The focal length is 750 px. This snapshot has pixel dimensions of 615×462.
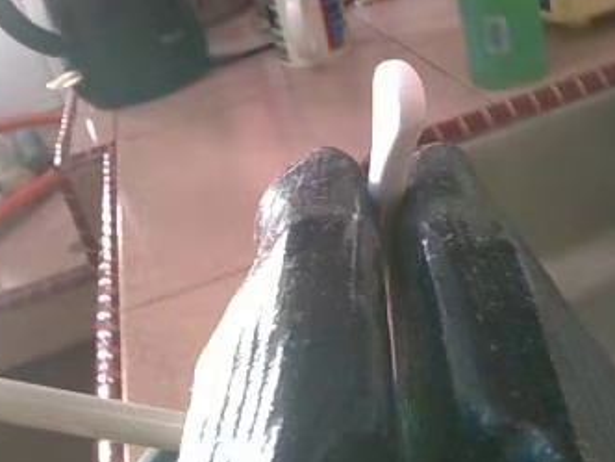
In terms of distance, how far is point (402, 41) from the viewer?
71.8cm

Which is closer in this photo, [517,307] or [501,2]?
[517,307]

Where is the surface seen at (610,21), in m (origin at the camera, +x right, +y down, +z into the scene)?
(0.261, -0.179, 0.610)

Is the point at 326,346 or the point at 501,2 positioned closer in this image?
the point at 326,346

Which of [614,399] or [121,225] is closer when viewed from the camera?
[614,399]

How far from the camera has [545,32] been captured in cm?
61.8

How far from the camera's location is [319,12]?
0.69 metres

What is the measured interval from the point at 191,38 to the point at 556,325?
0.75 metres

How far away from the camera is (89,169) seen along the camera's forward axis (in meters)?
0.66

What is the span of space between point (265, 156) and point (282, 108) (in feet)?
0.31

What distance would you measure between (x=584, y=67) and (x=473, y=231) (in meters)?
0.54

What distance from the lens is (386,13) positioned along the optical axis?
0.81 metres

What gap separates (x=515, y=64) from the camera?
545mm

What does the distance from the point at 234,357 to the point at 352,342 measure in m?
0.01

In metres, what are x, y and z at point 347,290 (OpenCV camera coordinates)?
(0.004, 0.005, 0.065)

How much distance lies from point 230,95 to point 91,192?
0.16m

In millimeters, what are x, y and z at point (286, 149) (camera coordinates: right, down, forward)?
(-16, -64, 568)

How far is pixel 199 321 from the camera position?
40.6 cm

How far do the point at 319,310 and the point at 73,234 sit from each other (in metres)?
0.77

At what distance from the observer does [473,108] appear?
0.54 m

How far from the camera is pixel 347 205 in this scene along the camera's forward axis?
0.08m
